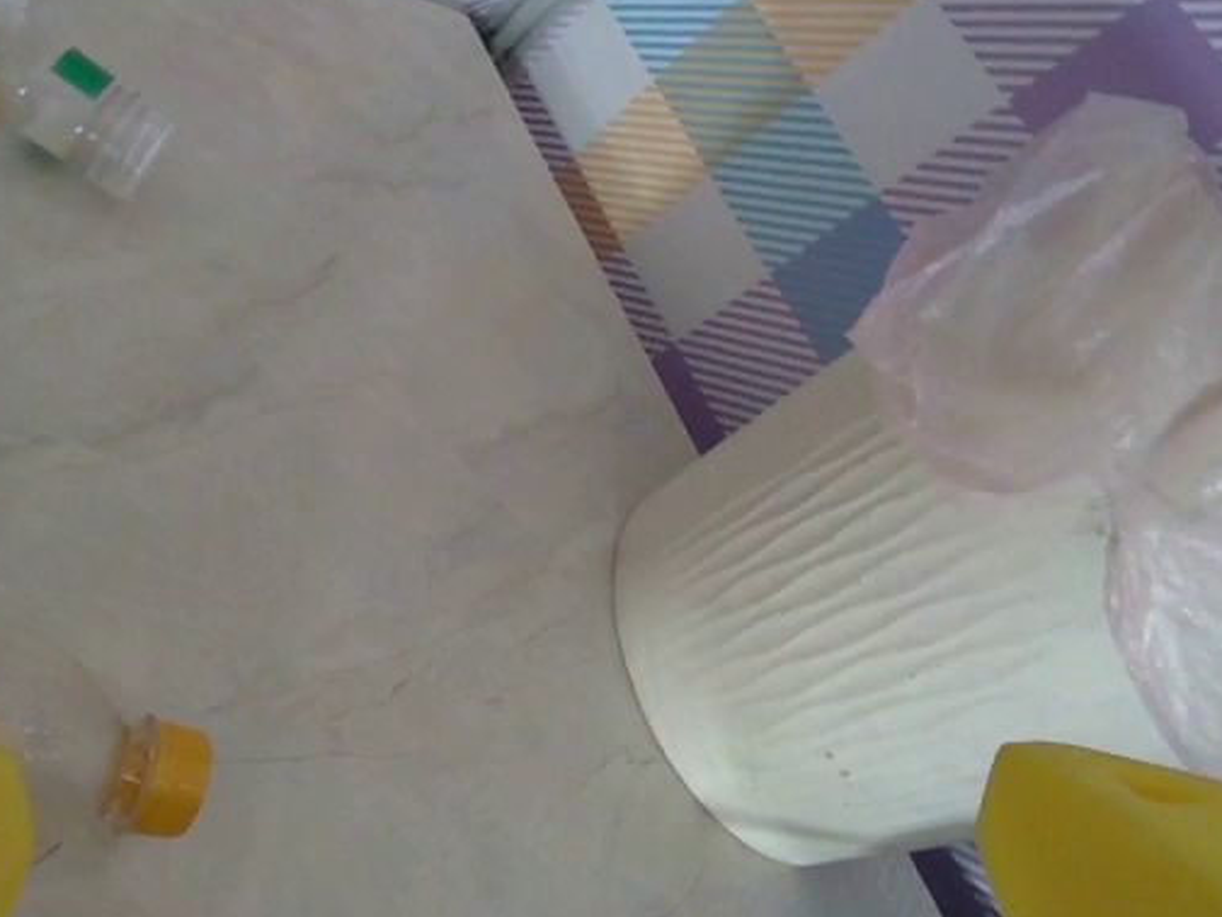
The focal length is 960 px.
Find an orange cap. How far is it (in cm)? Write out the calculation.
Location: (173, 796)
Opposite edges: (162, 834), (188, 728)
Size in pixels = sqrt((188 - 162)^2 + (834 - 728)^2) = 109 px
Physical size: about 2.8 cm
Depth = focal length * physical size / size in pixels = 960 * 2.8 / 109 = 24.7 cm
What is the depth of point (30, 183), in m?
0.384
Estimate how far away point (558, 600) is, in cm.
46.5
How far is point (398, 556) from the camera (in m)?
0.413
